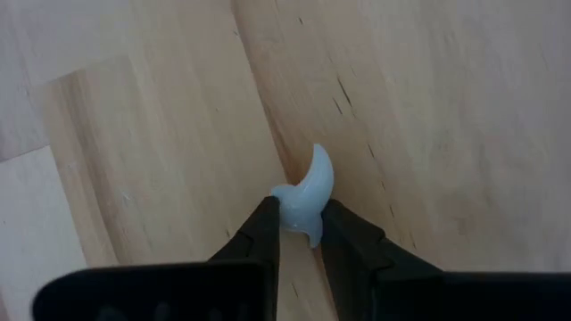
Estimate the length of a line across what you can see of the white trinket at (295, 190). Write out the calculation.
Real span ≈ 1.9 cm
Edges: (275, 186), (329, 198)
Apparent span = sqrt((329 - 275)^2 + (198 - 186)^2) = 55 px
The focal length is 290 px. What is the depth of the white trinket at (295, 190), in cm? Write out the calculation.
Distance from the camera = focal length * real span / apparent span = 290 * 1.9 / 55 = 10.0 cm
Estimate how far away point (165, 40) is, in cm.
10.2
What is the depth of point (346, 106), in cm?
9.8
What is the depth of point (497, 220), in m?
0.095
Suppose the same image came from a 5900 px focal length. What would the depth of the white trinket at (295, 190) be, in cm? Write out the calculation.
Distance from the camera = focal length * real span / apparent span = 5900 * 1.9 / 55 = 203.8 cm
